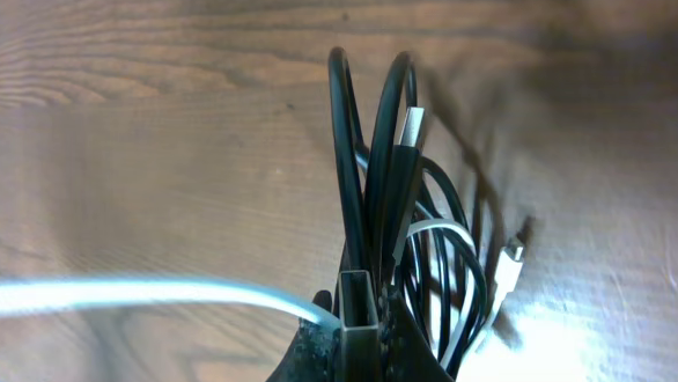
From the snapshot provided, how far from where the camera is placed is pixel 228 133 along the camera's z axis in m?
0.257

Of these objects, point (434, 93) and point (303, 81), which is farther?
point (303, 81)

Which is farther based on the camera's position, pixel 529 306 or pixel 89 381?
pixel 89 381

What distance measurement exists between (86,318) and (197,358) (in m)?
0.198

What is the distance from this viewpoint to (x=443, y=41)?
0.170m

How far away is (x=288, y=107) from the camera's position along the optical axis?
0.738 feet

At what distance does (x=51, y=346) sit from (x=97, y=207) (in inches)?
9.73

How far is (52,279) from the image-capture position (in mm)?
459

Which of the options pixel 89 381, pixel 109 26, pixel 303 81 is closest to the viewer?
pixel 303 81

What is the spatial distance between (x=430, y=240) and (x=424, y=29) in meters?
0.098

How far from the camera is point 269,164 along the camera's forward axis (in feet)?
0.780

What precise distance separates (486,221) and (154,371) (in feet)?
1.077

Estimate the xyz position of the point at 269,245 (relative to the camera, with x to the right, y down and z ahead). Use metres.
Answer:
(-0.045, 0.036, 0.244)

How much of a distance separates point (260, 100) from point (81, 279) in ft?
1.079

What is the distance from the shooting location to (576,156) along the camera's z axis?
14.4cm

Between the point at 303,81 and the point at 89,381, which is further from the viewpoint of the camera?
the point at 89,381

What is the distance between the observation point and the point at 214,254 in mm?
276

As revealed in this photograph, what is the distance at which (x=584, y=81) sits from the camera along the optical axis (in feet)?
0.462

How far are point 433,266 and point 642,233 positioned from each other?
8.0 cm

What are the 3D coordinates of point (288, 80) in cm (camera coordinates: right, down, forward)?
(-3.0, -6.5, 22.3)

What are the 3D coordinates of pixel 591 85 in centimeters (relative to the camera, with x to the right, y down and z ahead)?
(9.6, -4.0, 14.0)

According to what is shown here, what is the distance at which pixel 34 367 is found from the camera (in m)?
0.523

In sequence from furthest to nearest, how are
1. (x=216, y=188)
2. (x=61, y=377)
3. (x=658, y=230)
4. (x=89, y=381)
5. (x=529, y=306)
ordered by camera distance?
(x=61, y=377) > (x=89, y=381) > (x=216, y=188) > (x=529, y=306) > (x=658, y=230)
